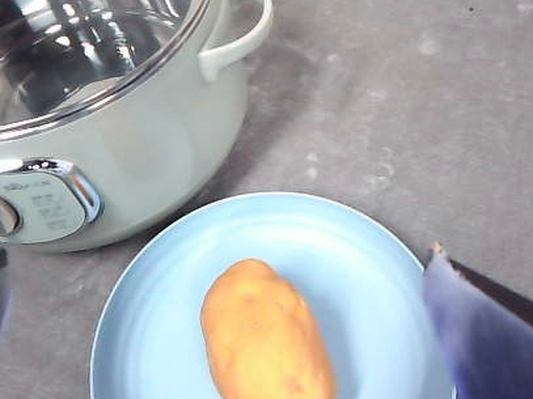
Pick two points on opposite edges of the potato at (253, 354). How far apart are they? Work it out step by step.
Real span ≈ 5.9 cm
Endpoints: (210, 369), (318, 333)
Apparent span = √((318 − 210)² + (369 − 333)²) = 114 px
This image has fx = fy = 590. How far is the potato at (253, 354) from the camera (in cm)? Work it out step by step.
Distance from the camera = focal length × real span ÷ apparent span = 590 × 5.9 ÷ 114 = 30.5 cm
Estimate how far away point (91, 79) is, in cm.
48.6
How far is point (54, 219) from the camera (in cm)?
34.7
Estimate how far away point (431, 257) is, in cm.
36.5
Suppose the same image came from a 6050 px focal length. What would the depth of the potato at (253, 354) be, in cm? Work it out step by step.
Distance from the camera = focal length × real span ÷ apparent span = 6050 × 5.9 ÷ 114 = 313.1 cm
